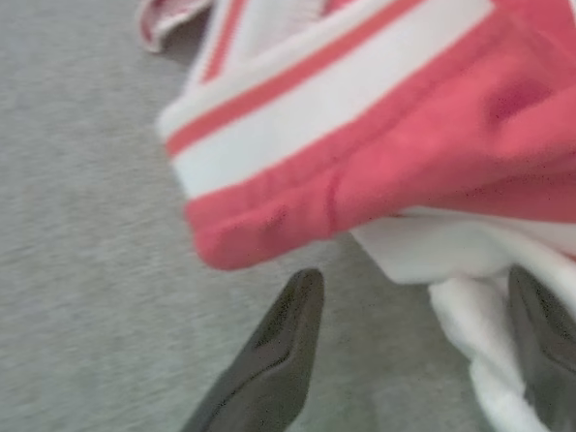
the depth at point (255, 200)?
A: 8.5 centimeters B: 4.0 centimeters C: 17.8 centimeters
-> A: 8.5 centimeters
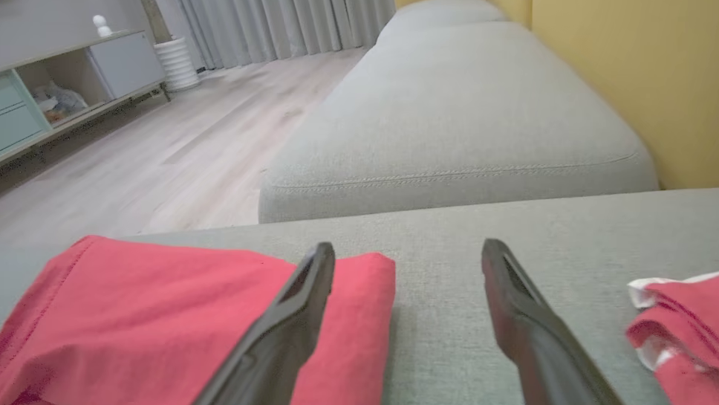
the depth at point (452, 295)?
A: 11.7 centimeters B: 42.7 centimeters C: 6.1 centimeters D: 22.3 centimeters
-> D: 22.3 centimeters
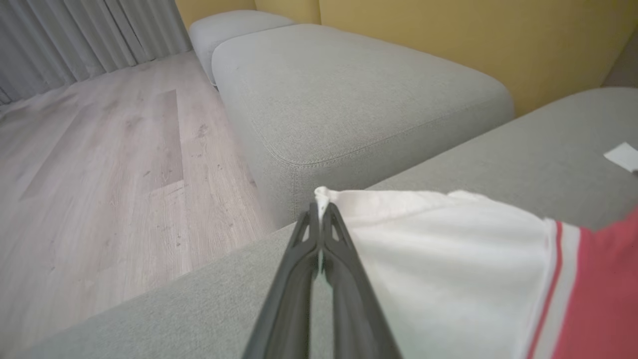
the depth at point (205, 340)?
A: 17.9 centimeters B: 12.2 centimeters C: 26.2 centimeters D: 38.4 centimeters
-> A: 17.9 centimeters
